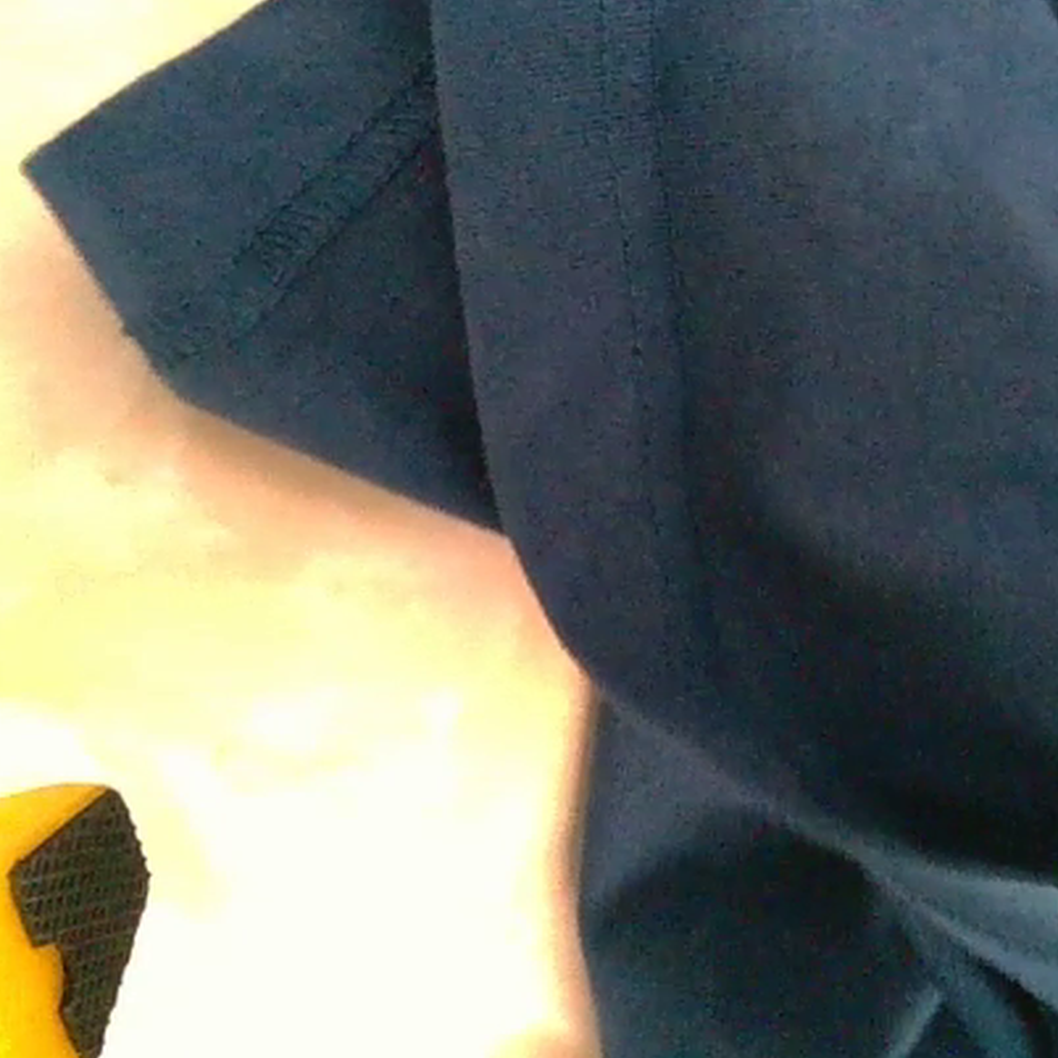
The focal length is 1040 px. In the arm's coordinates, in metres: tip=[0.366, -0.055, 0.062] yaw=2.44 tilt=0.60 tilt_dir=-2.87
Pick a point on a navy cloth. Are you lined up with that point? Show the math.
Navy cloth: pixel (901, 248)
Where the gripper would land if it went straight down: (468, 732)
Error right in the picture ≈ 0.032 m
Error up in the picture ≈ 0.057 m
Picture right, in the arm's axes = (cos(yaw), sin(yaw)) = (cos(2.44), sin(2.44)) = (-0.764, 0.645)
Picture up, in the arm's axes = (-sin(yaw), cos(yaw)) = (-0.645, -0.764)
Move = error right * picture right + error up * picture up = 0.032 * (-0.764, 0.645) + 0.057 * (-0.645, -0.764) = (-0.061, -0.023) m
New position = tip + move = (0.366, -0.055) + (-0.061, -0.023) = (0.305, -0.078) m
Distance to move = sqrt((-0.061)^2 + (-0.023)^2) = 0.065 m
Lined up (within 0.02 m)? 0.065 >= 0.02, so no
